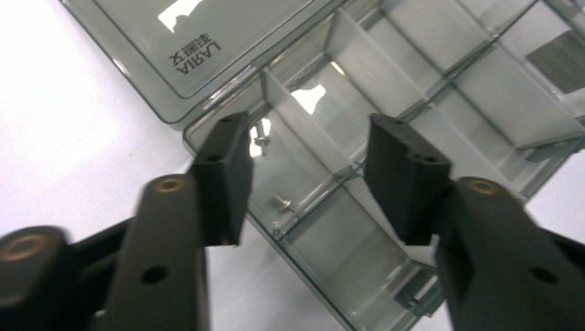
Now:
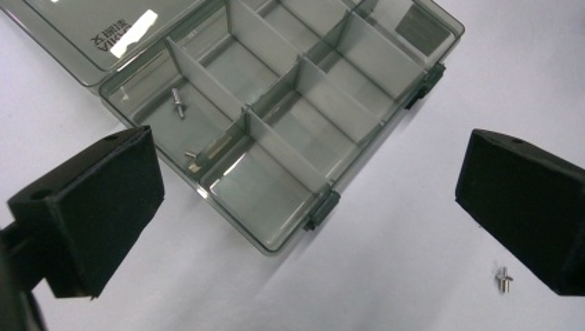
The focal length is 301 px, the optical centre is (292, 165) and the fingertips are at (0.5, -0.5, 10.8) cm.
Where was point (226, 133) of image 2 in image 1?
[323, 184]
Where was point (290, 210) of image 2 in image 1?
[380, 275]
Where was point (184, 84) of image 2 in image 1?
[267, 112]
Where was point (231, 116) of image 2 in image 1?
[323, 159]
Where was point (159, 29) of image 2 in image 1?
[249, 50]
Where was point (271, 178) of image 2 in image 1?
[360, 233]
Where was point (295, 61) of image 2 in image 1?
[414, 104]
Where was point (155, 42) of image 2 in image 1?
[250, 74]
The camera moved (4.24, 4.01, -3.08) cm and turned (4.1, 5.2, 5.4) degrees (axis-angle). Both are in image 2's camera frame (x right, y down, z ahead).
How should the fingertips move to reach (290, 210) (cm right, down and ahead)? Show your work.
In image 1: (380, 275)
Lens distortion: small
Corrected for the turn = (380, 275) rotated by (-4.1, -5.2, -5.4) degrees = (364, 289)
Parallax in y = 289 - 210 = 79 px
Pixels from centre = 289 - 165 = 124 px
Depth = (focal length × move down - pixels from centre × move ahead) / parallax = (301 × 4.01 - 124 × (-3.08)) / 79 = (1207.01 - (-381.92)) / 79 = 1588.93 / 79 = 20.1 cm
Right of the camera = (x - centre x) × depth / focal length = (290 - 292) × 20.1 / 301 = -0.1 cm
Down from the camera = (y - centre y) × depth / focal length = (210 - 165) × 20.1 / 301 = 3.0 cm
From the fingertips = (right, down, depth) - fingertips = (-0.1, 3.0, 20.1) - (0.5, -0.5, 10.8) = (-0.6, 3.5, 9.3) cm
Between the fingers? no
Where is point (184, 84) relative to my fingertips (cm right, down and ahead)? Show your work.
In image 1: (267, 112)
Lens distortion: small
Corrected for the turn = (267, 112) rotated by (-4.1, -5.2, -5.4) degrees = (236, 137)
Parallax in y = 137 - 84 = 53 px
Pixels from centre = 137 - 165 = -28 px
Depth = (focal length × move down - pixels from centre × move ahead) / parallax = (301 × 4.01 - (-28) × (-3.08)) / 53 = (1207.01 - 86.24) / 53 = 1120.77 / 53 = 21.1 cm
Right of the camera = (x - centre x) × depth / focal length = (184 - 292) × 21.1 / 301 = -7.6 cm
Down from the camera = (y - centre y) × depth / focal length = (84 - 165) × 21.1 / 301 = -5.7 cm
From the fingertips = (right, down, depth) - fingertips = (-7.6, -5.7, 21.1) - (0.5, -0.5, 10.8) = (-8.1, -5.2, 10.3) cm
Between the fingers? no
